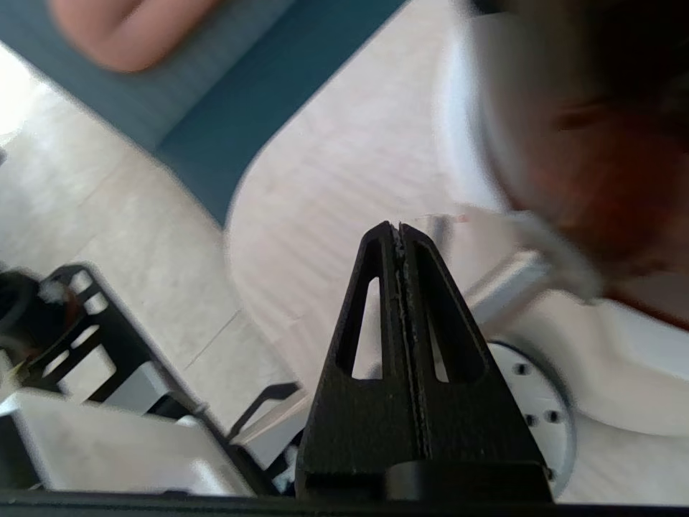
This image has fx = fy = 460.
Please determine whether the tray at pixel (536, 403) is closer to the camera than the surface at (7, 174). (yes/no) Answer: yes
